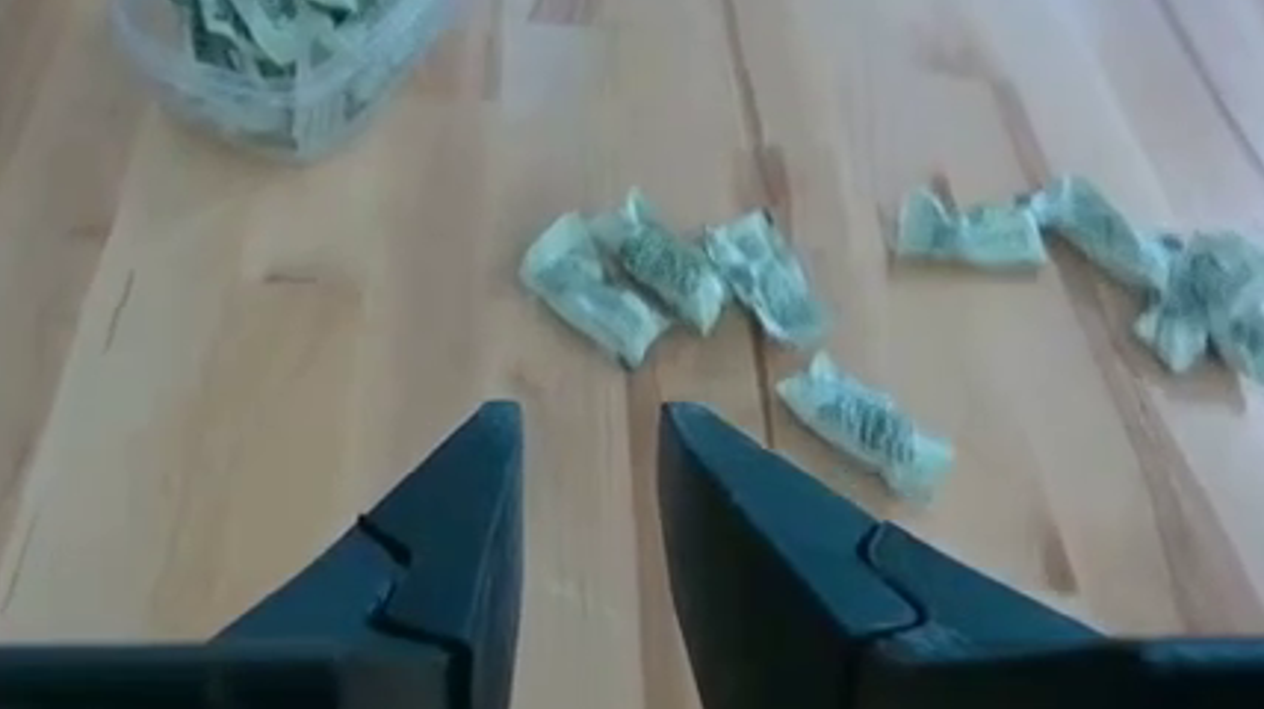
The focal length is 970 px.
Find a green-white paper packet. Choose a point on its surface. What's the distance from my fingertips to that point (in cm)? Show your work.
Where the fingertips would meet: at (612, 456), depth ≈ 10.9 cm
Green-white paper packet: at (852, 415), depth ≈ 30.2 cm
Forward = object depth - fingertip depth = 30.2 - 10.9 = 19.3 cm
Right of the fingertips ≈ 9.4 cm
Down from the fingertips ≈ 2.0 cm
Total distance = sqrt(forward^2 + right^2 + down^2) = sqrt(19.3^2 + 9.4^2 + 2.0^2) = 21.6 cm
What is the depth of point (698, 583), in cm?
9.7
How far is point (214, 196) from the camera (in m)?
0.343
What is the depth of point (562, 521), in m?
0.282
